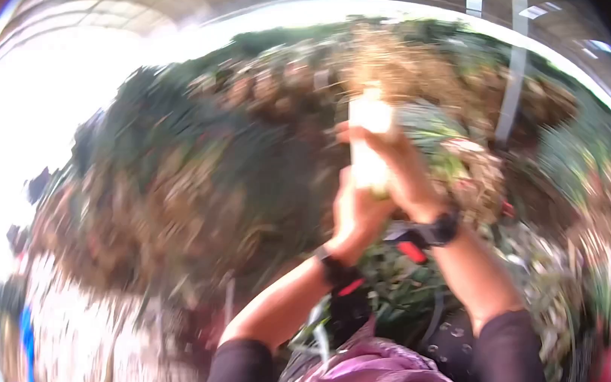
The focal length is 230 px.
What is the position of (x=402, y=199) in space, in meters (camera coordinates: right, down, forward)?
(0.113, 0.008, 0.253)

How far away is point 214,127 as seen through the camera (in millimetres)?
1212

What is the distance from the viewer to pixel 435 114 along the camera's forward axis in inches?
41.92

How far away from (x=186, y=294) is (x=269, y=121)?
120.9 centimetres

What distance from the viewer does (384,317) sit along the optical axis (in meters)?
0.658

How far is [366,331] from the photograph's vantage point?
1.476 feet

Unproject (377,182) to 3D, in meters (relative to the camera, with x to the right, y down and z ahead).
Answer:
(0.102, -0.013, 0.322)

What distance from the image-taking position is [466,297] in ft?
0.777

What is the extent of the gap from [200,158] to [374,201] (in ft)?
3.079

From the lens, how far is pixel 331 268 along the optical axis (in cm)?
31.3

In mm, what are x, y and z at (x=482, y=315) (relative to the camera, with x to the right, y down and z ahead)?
(250, 162, 215)

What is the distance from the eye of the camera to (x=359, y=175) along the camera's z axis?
1.074 feet

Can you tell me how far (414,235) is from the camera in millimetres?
258

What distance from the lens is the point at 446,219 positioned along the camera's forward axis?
234 millimetres
